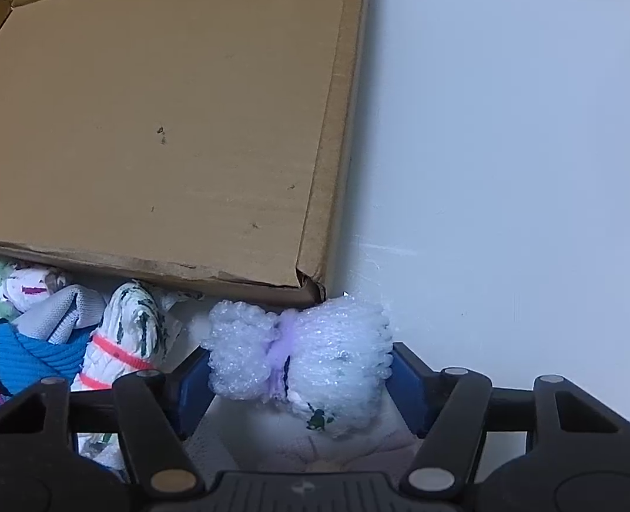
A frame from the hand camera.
[request] Is the camera closer to point column 499, row 318 than to point column 190, row 7?
[reply] yes
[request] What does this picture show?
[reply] A black gripper has a white, bubbly-looking bundle between its jaws, next to a cardboard box and some other bundled materials on a pale surface.
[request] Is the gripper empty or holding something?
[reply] The gripper has a bundle between its two jaws.
[request] depth of the shallow brown cardboard tray at column 140, row 99
Give it in inches.
[reply] 8.6
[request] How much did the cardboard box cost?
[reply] The photo can't tell.
